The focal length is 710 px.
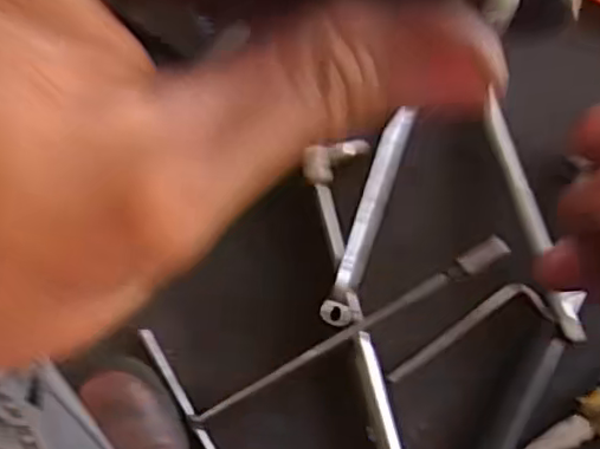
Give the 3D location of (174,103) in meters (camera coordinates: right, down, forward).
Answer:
(-0.019, -0.018, 0.106)

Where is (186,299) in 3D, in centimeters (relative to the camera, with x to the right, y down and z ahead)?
(-10.6, 7.0, 65.1)

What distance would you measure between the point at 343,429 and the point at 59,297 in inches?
21.43

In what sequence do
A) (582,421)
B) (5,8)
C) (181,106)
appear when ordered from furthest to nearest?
(582,421) > (181,106) > (5,8)

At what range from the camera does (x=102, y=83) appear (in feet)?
0.324

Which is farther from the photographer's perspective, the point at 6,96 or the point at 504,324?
the point at 504,324

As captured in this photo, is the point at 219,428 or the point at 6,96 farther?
the point at 219,428

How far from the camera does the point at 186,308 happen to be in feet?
2.137

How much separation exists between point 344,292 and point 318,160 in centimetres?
12.0

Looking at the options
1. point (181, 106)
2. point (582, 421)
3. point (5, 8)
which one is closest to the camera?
point (5, 8)

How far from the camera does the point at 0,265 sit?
9.6 cm

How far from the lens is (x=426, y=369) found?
63.4 cm

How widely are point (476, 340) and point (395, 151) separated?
18.3 cm

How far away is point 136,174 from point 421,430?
1.881 feet

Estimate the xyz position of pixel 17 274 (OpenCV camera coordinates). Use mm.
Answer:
(-41, 7, 98)

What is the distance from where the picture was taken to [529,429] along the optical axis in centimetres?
62.4

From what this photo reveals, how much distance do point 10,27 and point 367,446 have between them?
1.892 feet

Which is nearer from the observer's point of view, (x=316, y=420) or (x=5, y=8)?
(x=5, y=8)

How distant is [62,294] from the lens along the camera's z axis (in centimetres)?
10.4

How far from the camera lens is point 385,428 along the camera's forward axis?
611 millimetres

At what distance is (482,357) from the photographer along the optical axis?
2.087 feet

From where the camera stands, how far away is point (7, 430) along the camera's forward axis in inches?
10.05

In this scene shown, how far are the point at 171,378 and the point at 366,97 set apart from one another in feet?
1.821
